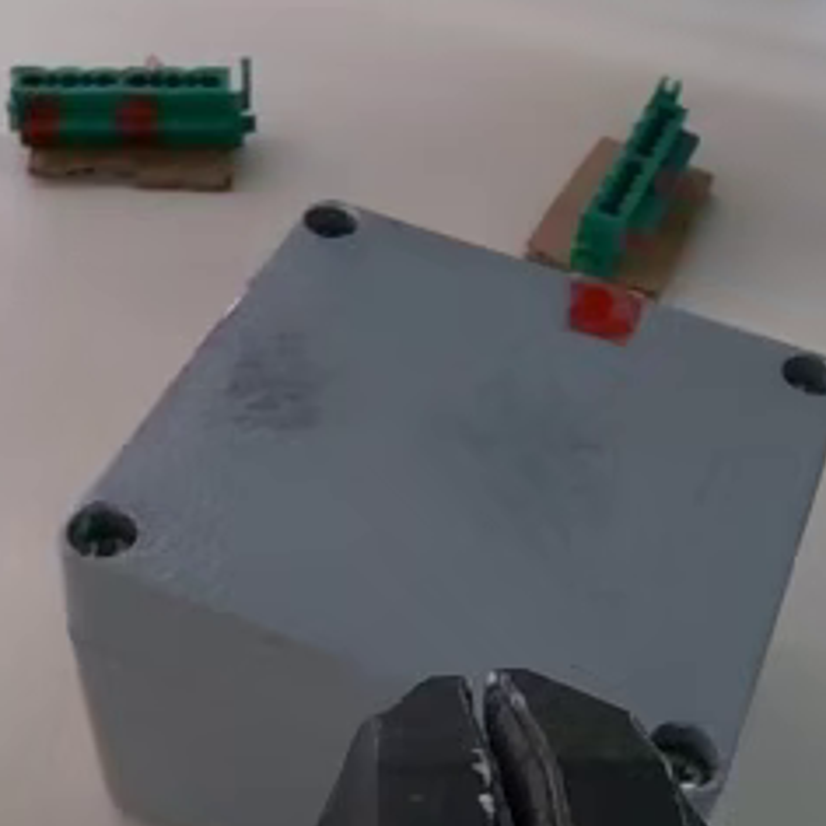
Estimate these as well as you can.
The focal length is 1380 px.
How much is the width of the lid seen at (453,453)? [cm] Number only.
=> 6.7
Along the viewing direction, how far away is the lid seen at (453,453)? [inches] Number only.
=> 5.8
